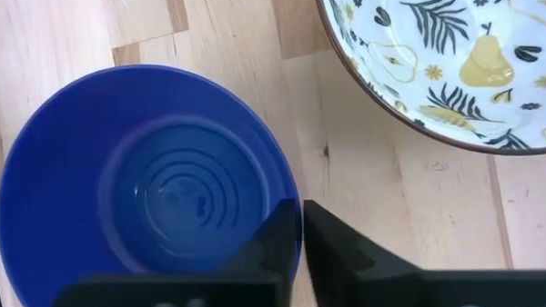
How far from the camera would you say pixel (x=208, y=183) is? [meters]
Roughly 0.153 m.
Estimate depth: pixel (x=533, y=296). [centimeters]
Roughly 3.6 cm.
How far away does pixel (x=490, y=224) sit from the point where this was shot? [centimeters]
Roughly 14.0 cm.
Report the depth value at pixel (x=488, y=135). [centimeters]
Roughly 9.3 cm.
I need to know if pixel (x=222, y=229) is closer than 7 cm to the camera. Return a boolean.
False
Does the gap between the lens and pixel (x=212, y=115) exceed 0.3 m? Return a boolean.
False
